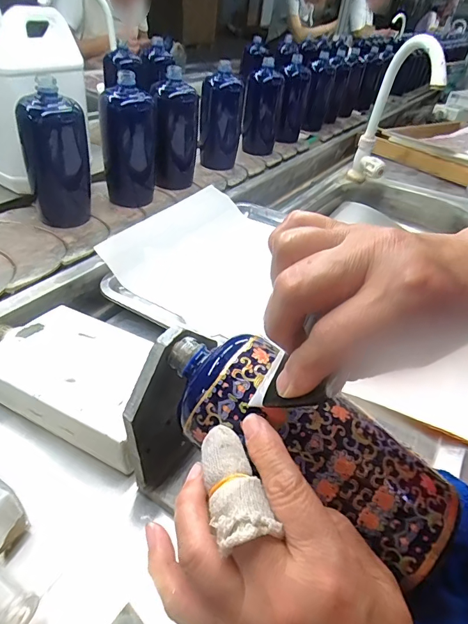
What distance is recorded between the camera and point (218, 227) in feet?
2.089

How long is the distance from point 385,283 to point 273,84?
882mm

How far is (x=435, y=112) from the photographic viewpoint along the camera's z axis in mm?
1566

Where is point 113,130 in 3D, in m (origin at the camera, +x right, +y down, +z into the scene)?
(-0.188, -0.284, 0.630)

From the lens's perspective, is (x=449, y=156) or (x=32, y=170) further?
(x=449, y=156)

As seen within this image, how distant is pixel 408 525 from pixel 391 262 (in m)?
0.140

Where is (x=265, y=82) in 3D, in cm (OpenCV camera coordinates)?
(6.8, -50.6, 89.1)

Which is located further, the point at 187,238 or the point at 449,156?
the point at 449,156

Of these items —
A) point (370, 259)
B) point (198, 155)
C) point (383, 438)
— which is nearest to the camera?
point (370, 259)

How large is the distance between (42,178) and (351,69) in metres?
1.118

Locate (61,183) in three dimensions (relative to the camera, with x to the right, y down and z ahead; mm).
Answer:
(-251, -186, 586)

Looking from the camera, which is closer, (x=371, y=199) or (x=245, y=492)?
(x=245, y=492)

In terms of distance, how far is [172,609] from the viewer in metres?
0.183

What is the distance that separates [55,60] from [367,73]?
1161 millimetres

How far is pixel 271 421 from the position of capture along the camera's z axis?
226mm

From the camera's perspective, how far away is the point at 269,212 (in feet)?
2.293

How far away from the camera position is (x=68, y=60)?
24.77 inches

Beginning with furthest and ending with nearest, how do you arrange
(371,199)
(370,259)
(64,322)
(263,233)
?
(371,199)
(263,233)
(64,322)
(370,259)

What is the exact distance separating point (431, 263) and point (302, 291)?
54 mm

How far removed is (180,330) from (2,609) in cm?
19.0

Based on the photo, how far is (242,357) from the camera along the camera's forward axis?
24.2 cm

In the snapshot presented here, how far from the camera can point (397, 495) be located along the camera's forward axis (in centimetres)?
21.4

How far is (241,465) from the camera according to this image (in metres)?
0.198
